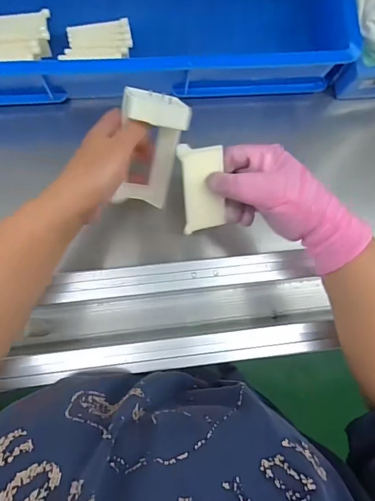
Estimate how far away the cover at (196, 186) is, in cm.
34.6
